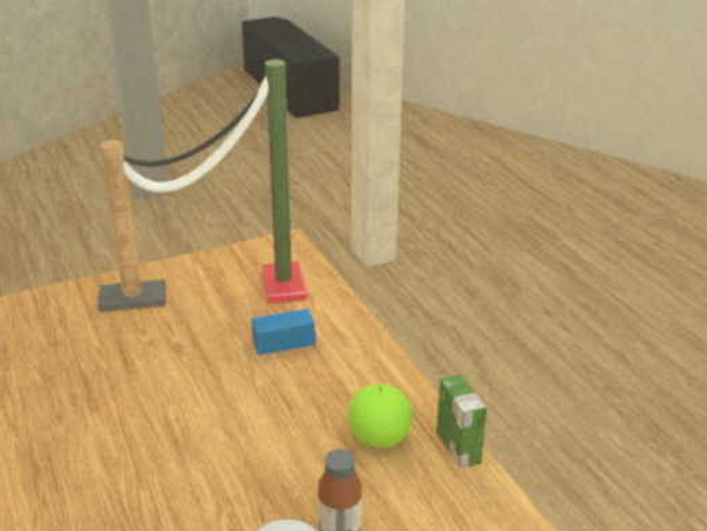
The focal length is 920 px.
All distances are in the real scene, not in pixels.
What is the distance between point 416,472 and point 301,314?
29.9cm

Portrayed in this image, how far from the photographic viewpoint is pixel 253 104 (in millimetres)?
1230

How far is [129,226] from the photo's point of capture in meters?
1.29

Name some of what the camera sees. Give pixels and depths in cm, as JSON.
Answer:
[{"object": "box", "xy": [461, 420], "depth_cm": 104.3}, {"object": "bottle", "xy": [339, 504], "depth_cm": 92.3}]

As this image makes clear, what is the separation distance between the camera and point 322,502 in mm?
935

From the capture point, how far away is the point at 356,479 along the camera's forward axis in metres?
0.93

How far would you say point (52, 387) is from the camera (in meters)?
1.19

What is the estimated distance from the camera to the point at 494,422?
98.53 inches

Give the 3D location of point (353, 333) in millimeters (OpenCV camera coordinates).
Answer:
(0, 95, 1297)

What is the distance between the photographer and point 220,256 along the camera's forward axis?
57.83 inches

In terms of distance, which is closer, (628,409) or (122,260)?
(122,260)

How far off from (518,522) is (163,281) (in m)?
0.65

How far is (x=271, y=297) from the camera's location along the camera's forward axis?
135.0cm

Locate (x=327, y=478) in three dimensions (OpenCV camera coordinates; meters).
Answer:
(-0.026, 0.212, 0.923)

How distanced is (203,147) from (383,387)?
0.42 metres

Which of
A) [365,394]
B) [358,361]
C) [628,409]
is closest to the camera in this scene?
[365,394]

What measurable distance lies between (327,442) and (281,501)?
10.7cm
